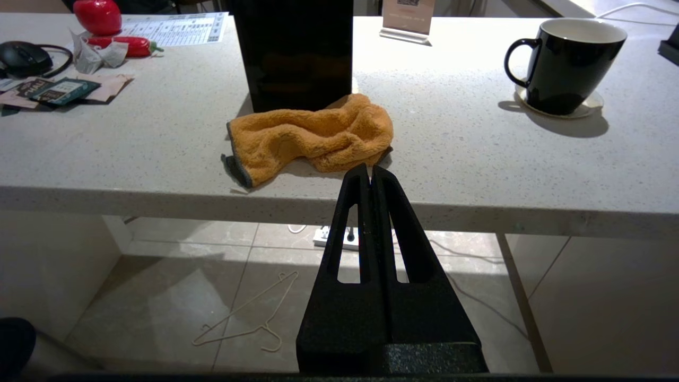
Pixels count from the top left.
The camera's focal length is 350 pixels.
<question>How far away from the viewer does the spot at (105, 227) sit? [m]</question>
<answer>Approx. 1.433 meters.</answer>
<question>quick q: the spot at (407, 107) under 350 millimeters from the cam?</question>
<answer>No.</answer>
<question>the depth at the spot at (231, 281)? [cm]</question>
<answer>Approx. 140.5 centimeters.</answer>
